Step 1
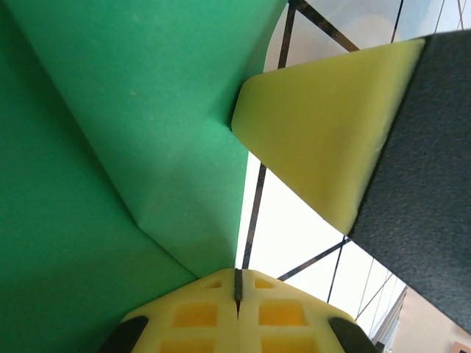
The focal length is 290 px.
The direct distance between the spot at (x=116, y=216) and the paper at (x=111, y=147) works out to 1.4 cm.
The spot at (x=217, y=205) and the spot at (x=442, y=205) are 5.1 cm apart.
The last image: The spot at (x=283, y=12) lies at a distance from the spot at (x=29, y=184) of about 7.6 cm.
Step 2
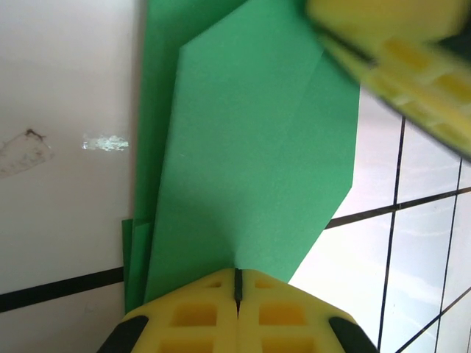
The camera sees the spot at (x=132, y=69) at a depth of 6.9 cm.
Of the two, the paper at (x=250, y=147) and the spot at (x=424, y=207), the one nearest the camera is the paper at (x=250, y=147).
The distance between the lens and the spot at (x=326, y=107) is 10.5 cm.
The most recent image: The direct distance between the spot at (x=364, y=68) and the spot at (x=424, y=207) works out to 14.1 cm.
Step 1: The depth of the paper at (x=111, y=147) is 5.3 cm.
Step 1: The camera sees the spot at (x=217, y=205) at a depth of 8.1 cm.
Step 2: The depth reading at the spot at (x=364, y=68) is 8.1 cm.
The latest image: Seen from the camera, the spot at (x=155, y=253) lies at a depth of 7.4 cm.
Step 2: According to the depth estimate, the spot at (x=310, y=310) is 6.6 cm from the camera.
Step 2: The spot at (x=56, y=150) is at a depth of 6.2 cm.
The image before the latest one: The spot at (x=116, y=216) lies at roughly 5.8 cm from the camera.
